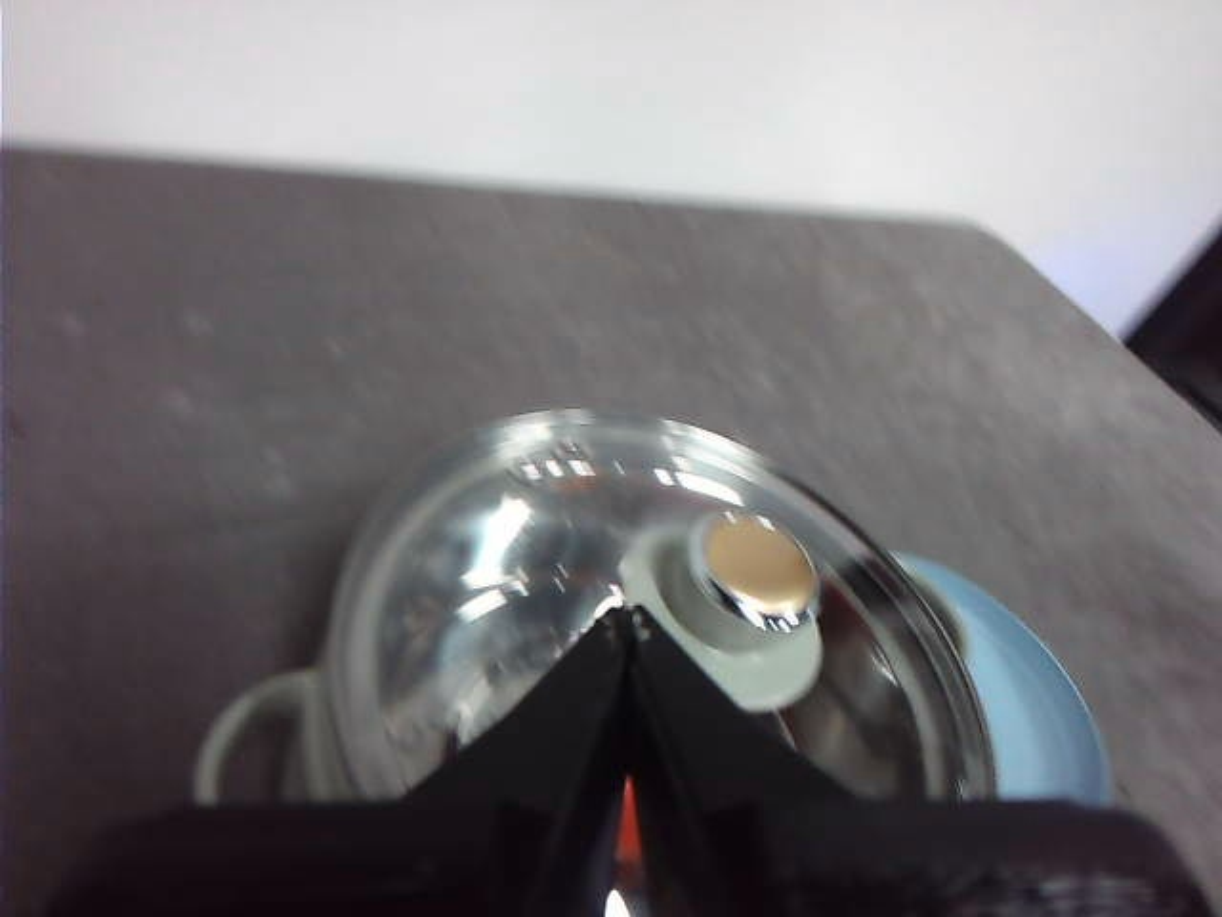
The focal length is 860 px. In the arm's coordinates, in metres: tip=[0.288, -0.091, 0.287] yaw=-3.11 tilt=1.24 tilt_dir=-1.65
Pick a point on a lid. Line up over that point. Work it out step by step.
Lid: pixel (482, 568)
Spot straight below the gripper: below the picture
Error right in the picture ≈ -0.008 m
Error up in the picture ≈ 0.152 m
Picture right, in the arm's axes = (cos(yaw), sin(yaw)) = (cos(-3.11), sin(-3.11)) = (-1.000, -0.032)
Picture up, in the arm's axes = (-sin(yaw), cos(yaw)) = (0.032, -1.000)
Move = error right * picture right + error up * picture up = -0.008 * (-1.000, -0.032) + 0.152 * (0.032, -1.000) = (0.013, -0.152) m
New position = tip + move = (0.288, -0.091) + (0.013, -0.152) = (0.301, -0.243) m
Distance to move = sqrt(0.013^2 + (-0.152)^2) = 0.153 m
Lined up before moving (within 0.02 m)? 0.153 >= 0.02, so no
